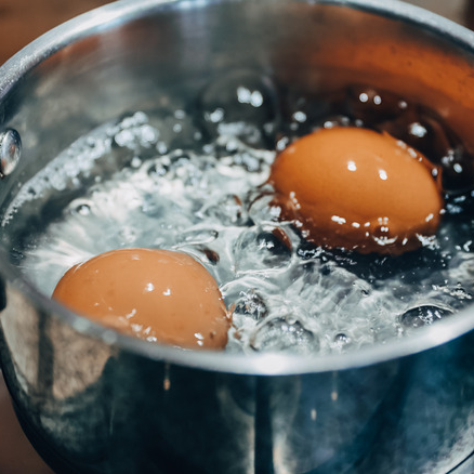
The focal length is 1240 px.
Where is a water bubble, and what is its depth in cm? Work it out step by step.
Pixel: (240, 107)
Opposite edges: (201, 93), (277, 119)
Span in pixels = √((277 − 201)² + (119 − 93)²) = 80 px
Real span ≈ 2.9 cm
Depth = focal length × real span ÷ span in pixels = 1240 × 2.9 ÷ 80 = 45.0 cm
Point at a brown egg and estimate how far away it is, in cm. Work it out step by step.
Pixel: (149, 297)
Opposite edges: (63, 277), (227, 318)
Span in pixels = √((227 − 63)² + (318 − 277)²) = 169 px
Real span ≈ 5.0 cm
Depth = focal length × real span ÷ span in pixels = 1240 × 5.0 ÷ 169 = 36.7 cm
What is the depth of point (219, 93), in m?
0.452
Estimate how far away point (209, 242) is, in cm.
41.3
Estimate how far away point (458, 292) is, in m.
0.397
